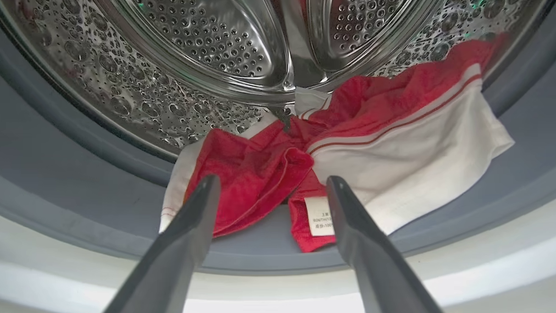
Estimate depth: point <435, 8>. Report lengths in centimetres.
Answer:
It's about 35.9 cm away.
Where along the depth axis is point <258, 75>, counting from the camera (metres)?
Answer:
I'd say 0.476 m.
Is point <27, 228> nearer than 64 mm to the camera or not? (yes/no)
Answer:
no
